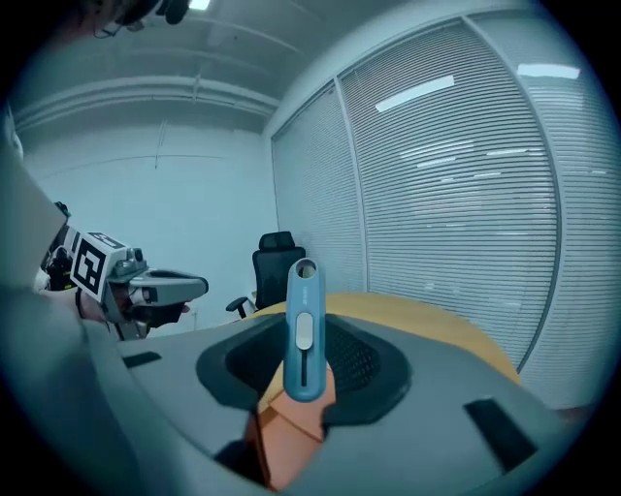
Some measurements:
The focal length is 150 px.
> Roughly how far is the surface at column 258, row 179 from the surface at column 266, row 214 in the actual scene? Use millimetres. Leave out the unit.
498
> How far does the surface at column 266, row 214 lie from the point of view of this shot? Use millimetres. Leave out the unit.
1807
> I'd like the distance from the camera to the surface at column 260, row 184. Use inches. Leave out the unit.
71.5
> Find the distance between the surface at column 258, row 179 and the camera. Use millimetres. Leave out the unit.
1799
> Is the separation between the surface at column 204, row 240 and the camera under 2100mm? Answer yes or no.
Yes.
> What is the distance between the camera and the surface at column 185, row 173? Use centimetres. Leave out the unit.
126.0
